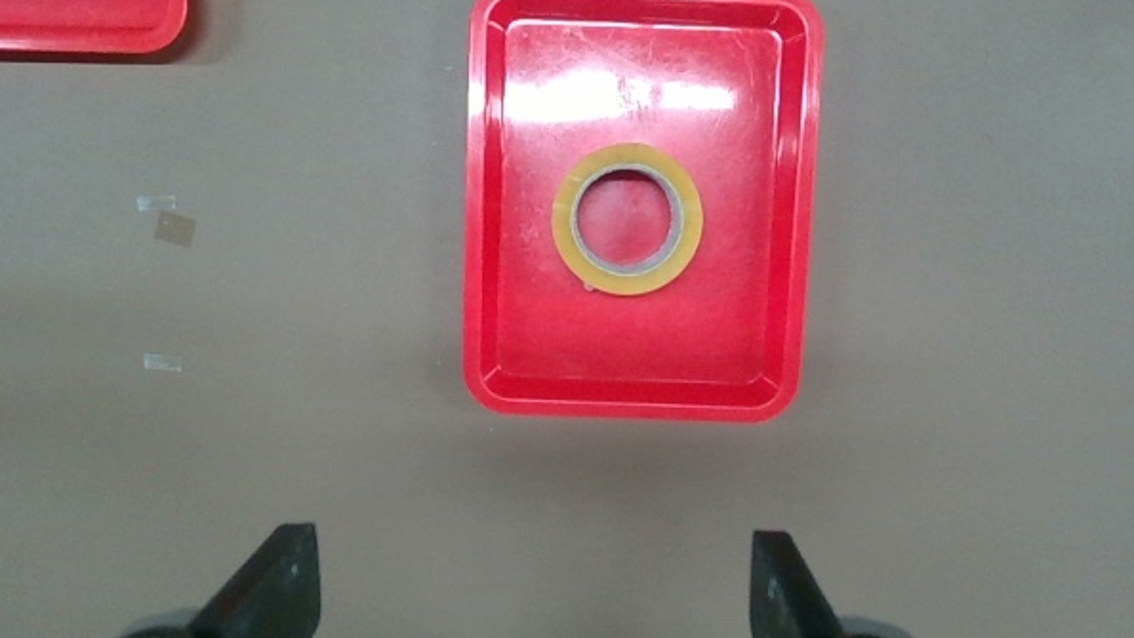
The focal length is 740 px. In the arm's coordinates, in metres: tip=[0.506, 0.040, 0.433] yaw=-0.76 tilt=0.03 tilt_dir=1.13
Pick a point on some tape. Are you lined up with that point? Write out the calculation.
Tape: at (643, 277)
Spot straight below the gripper: (577, 307)
Gap right in the image ≈ 0.051 m
Gap up in the image ≈ 0.028 m
Image right, in the arm's axes = (cos(yaw), sin(yaw)) = (cos(-0.76), sin(-0.76)) = (0.725, -0.689)
Image up, in the arm's axes = (-sin(yaw), cos(yaw)) = (0.689, 0.725)
Move = gap right · image right + gap up · image up = 0.051 · (0.725, -0.689) + 0.028 · (0.689, 0.725) = (0.056, -0.015) m
New position = tip + move = (0.506, 0.040) + (0.056, -0.015) = (0.562, 0.025) m
Length of the move = √(0.056² + (-0.015)²) = 0.058 m
Lined up (within 0.02 m)? 0.058 ≥ 0.02, so no
